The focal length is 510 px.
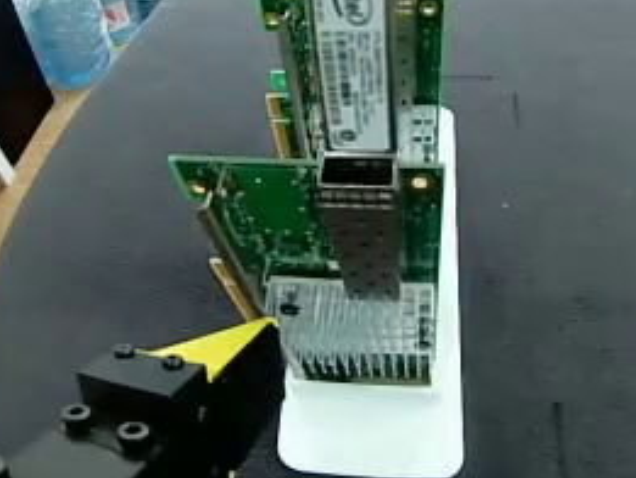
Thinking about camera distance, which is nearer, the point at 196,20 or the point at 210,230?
the point at 210,230

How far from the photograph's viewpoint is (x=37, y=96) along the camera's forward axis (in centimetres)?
159.6

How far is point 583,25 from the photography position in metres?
0.372

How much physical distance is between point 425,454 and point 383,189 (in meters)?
0.151

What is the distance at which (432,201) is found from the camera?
4.58 inches

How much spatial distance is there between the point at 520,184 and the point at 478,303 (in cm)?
8.6

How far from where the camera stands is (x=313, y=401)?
22.8 centimetres

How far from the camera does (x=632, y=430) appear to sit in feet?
0.631

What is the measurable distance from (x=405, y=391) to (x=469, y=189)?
129mm

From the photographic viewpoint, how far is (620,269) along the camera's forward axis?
0.240 metres

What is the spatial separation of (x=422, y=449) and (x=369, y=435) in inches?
0.94

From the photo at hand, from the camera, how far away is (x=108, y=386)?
3.14 inches

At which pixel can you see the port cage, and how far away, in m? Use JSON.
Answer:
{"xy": [356, 184], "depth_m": 0.103}

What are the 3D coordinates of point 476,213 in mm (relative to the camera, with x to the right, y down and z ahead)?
(89, -14, 279)

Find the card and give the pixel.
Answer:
(332,267)

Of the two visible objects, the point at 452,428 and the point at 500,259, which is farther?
the point at 500,259

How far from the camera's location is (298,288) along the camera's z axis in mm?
151

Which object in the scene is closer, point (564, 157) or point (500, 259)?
point (500, 259)

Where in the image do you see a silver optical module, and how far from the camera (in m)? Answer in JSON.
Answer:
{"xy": [352, 6], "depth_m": 0.081}

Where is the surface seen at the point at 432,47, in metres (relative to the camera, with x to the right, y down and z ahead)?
(0.038, -0.066, 0.164)
